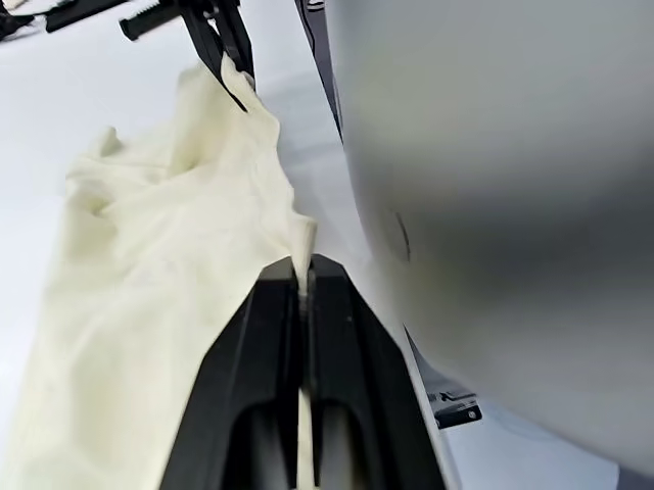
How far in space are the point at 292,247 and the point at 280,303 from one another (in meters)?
0.021

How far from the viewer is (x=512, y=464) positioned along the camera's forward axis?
0.125 m

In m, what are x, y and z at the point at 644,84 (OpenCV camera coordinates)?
(0.060, -0.033, 0.056)

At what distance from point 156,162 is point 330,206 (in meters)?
0.147

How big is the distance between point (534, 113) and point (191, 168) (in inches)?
9.51

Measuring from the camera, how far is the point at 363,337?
6.2cm

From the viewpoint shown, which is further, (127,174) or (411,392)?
(127,174)

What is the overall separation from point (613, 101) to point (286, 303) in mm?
78

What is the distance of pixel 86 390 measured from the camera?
0.155 meters

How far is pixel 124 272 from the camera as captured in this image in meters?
0.194

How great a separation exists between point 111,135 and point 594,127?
34.8cm

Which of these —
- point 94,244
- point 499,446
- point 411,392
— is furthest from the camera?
point 94,244

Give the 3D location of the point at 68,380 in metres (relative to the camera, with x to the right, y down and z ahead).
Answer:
(-0.132, 0.062, 0.158)

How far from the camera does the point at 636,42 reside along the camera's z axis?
5.6cm

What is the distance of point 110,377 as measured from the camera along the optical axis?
0.160 metres

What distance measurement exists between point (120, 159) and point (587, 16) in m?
0.298

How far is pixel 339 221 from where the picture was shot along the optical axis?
8.18 inches

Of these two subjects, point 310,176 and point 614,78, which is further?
point 310,176

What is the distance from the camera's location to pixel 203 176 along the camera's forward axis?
240 millimetres

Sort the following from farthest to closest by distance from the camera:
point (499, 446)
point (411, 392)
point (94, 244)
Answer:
point (94, 244) → point (499, 446) → point (411, 392)

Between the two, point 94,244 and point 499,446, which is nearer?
point 499,446

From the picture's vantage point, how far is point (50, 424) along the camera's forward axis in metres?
0.148

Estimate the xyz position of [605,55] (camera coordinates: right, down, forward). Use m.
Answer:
(0.057, -0.041, 0.061)
